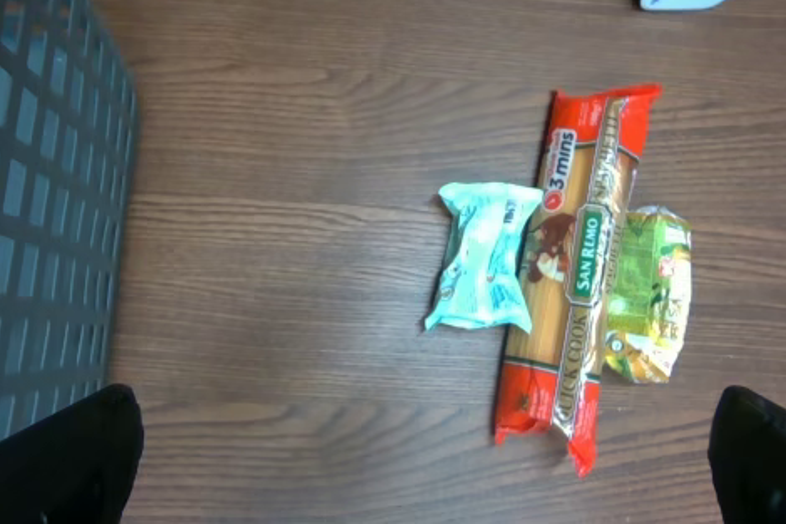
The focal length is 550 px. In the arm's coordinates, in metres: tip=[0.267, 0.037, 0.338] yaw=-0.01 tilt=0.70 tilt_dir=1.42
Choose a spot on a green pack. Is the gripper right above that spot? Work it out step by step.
Green pack: at (479, 292)
Spot straight below the gripper: (368, 367)
Offset right in the picture: about 0.083 m
Offset up in the picture: about 0.058 m
Picture right, in the arm's axes = (cos(yaw), sin(yaw)) = (cos(-0.01), sin(-0.01)) = (1.000, -0.010)
Picture up, in the arm's axes = (-sin(yaw), cos(yaw)) = (0.010, 1.000)
Move = offset right * picture right + offset up * picture up = 0.083 * (1.000, -0.010) + 0.058 * (0.010, 1.000) = (0.084, 0.057) m
New position = tip + move = (0.267, 0.037) + (0.084, 0.057) = (0.351, 0.094) m
Distance to move = sqrt(0.084^2 + 0.057^2) = 0.102 m
Lined up (within 0.02 m)? 0.102 >= 0.02, so no
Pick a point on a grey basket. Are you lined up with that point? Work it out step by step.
Grey basket: at (10, 128)
Spot straight below the gripper: (368, 367)
Offset right in the picture: about -0.178 m
Offset up in the picture: about 0.115 m
Picture right, in the arm's axes = (cos(yaw), sin(yaw)) = (cos(-0.01), sin(-0.01)) = (1.000, -0.010)
Picture up, in the arm's axes = (-sin(yaw), cos(yaw)) = (0.010, 1.000)
Move = offset right * picture right + offset up * picture up = -0.178 * (1.000, -0.010) + 0.115 * (0.010, 1.000) = (-0.177, 0.117) m
New position = tip + move = (0.267, 0.037) + (-0.177, 0.117) = (0.090, 0.154) m
Distance to move = sqrt((-0.177)^2 + 0.117^2) = 0.212 m
Lined up (within 0.02 m)? 0.212 >= 0.02, so no
